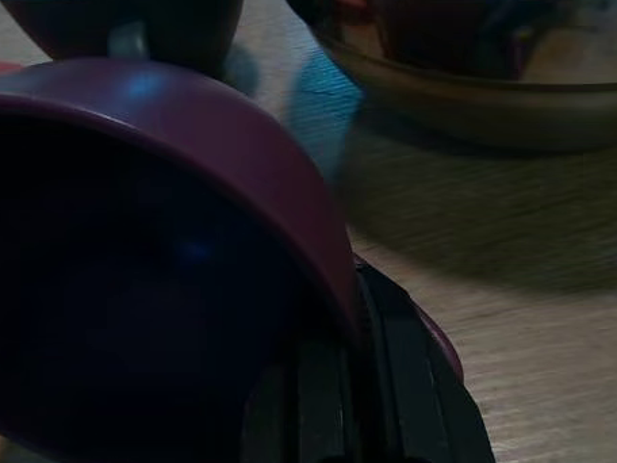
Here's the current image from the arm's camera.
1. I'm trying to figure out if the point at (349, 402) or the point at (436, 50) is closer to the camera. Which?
point at (349, 402)
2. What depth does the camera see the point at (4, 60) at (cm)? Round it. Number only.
29
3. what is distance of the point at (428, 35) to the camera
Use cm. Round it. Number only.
13
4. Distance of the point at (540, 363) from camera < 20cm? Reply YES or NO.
YES
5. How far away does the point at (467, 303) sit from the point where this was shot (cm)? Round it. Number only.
16
